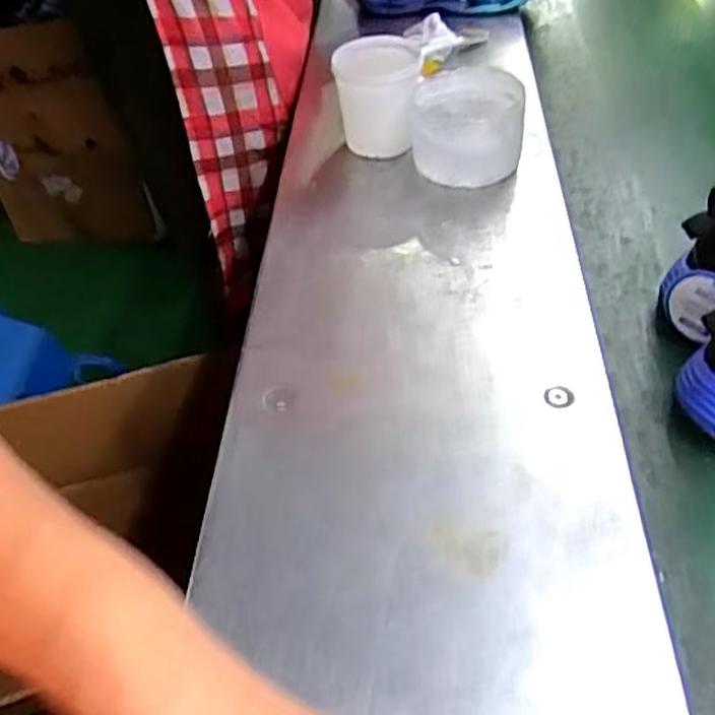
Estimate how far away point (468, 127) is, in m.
0.596
